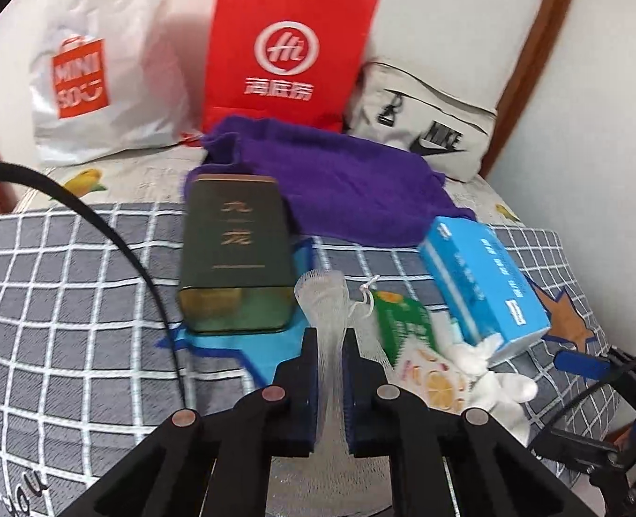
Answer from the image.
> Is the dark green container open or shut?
The dark green container is shut.
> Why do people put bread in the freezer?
Freezing bread keeps it from going stale or mouldy for longer.
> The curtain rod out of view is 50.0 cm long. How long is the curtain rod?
The curtain rod is 50.0 cm long.
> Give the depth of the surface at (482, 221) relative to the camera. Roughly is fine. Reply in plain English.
Somewhere near 437mm.
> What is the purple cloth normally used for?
Drying or wiping things
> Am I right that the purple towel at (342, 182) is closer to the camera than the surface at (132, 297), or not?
No
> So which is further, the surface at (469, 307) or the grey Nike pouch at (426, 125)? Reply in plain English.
That's the grey Nike pouch at (426, 125).
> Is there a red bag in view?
Yes, there is a red bag at the back.
